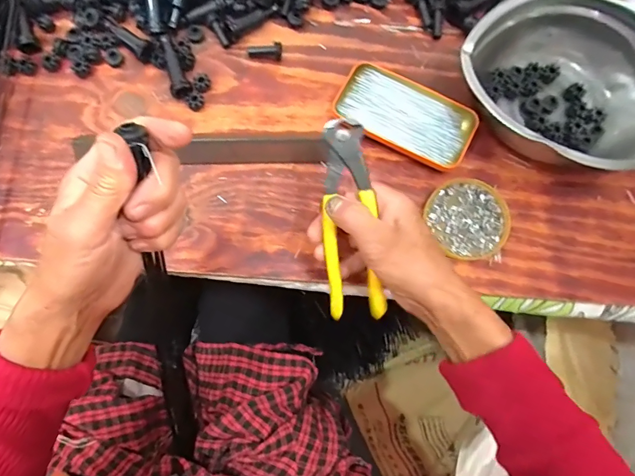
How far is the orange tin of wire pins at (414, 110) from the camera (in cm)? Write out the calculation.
Endpoints: (343, 86), (468, 147)
True span ~ 14.8 cm
Apparent span = sqrt((468 - 343)**2 + (147 - 86)**2) = 139 px
Focal length ~ 400 px
Depth = focal length * true span / apparent span = 400 * 14.8 / 139 = 42.6 cm
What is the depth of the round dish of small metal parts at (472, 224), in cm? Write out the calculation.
Endpoints: (423, 217), (510, 217)
True span ~ 8.9 cm
Apparent span = 510 - 423 = 87 px
Depth = focal length * true span / apparent span = 400 * 8.9 / 87 = 40.9 cm
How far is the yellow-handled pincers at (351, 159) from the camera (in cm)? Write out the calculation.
Endpoints: (353, 122), (372, 317)
True span ~ 16.5 cm
Apparent span = sqrt((372 - 353)**2 + (317 - 122)**2) = 196 px
Depth = focal length * true span / apparent span = 400 * 16.5 / 196 = 33.7 cm
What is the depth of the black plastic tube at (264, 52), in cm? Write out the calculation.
Endpoints: (247, 48), (282, 52)
True span ~ 4.0 cm
Apparent span = sqrt((282 - 247)**2 + (52 - 48)**2) = 35 px
Depth = focal length * true span / apparent span = 400 * 4.0 / 35 = 45.7 cm
